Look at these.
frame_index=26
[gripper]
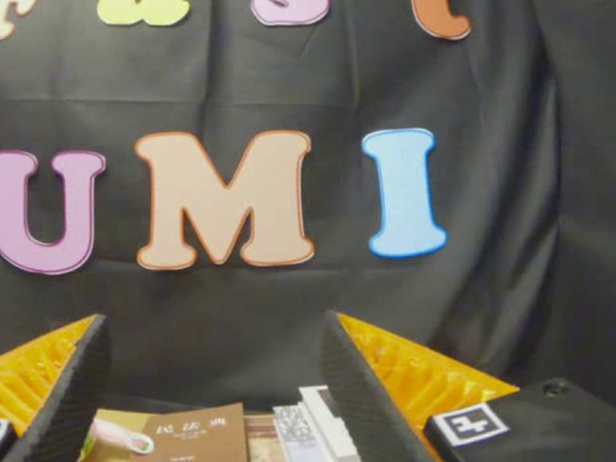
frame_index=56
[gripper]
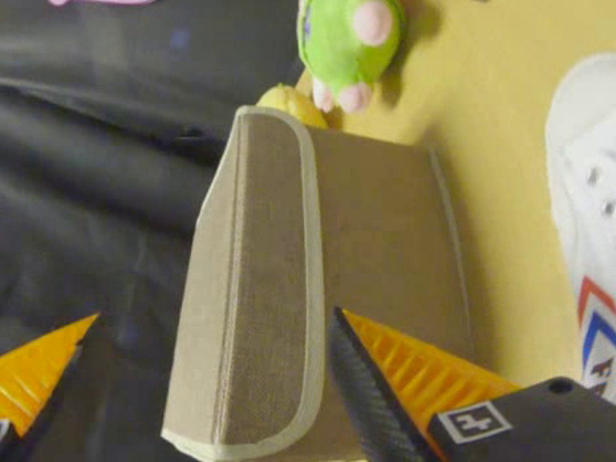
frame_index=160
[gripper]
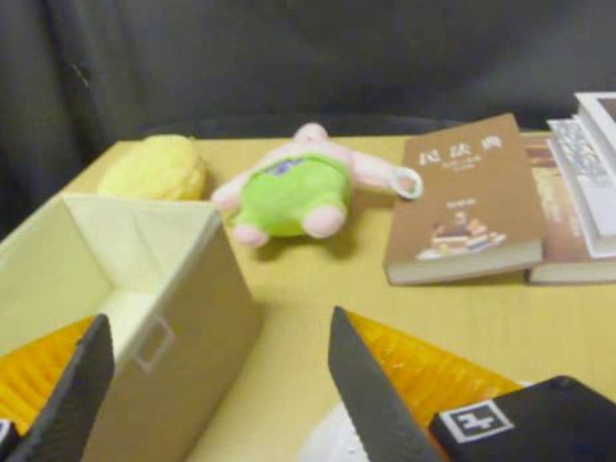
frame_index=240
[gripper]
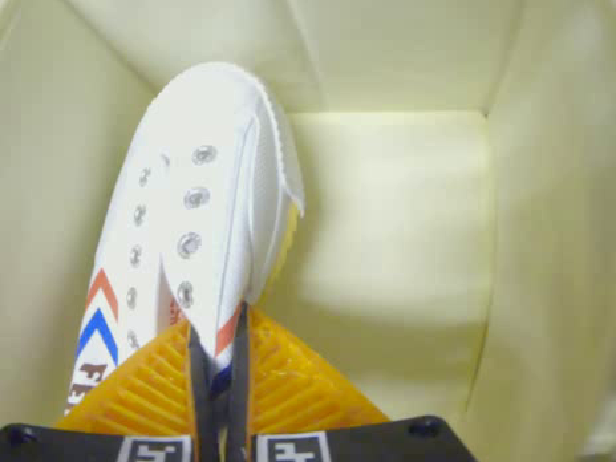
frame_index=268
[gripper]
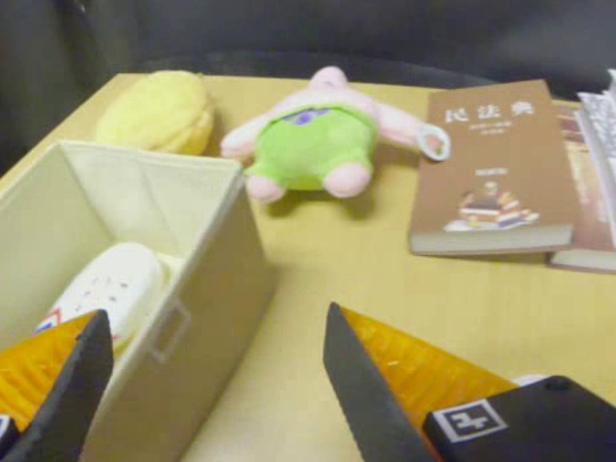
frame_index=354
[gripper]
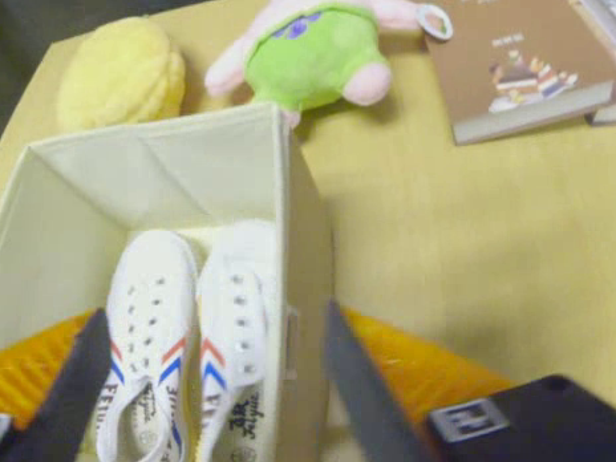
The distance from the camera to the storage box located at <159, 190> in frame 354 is 316 millimetres.
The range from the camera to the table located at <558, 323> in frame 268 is 355 millimetres.
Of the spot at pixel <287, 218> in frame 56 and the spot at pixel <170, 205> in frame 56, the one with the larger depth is the spot at pixel <170, 205> in frame 56.
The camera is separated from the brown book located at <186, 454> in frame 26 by 527 millimetres.
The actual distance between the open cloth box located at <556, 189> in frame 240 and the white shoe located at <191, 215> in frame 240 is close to 129 millimetres.
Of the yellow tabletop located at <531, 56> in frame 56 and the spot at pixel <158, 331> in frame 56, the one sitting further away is the spot at pixel <158, 331> in frame 56.
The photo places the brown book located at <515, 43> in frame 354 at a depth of 348 millimetres.
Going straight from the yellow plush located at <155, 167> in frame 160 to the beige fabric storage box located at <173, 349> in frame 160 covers 367 millimetres.
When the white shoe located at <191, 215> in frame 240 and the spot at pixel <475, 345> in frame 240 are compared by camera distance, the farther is the spot at pixel <475, 345> in frame 240.
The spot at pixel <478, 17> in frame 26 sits 1038 millimetres from the camera.
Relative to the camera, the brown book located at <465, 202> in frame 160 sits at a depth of 467 millimetres.
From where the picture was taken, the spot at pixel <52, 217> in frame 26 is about 865 millimetres away.
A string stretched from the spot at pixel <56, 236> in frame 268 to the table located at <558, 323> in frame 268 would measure 479 millimetres.
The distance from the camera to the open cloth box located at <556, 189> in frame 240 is 139 millimetres.
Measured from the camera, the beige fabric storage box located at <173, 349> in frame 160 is 287 millimetres away.
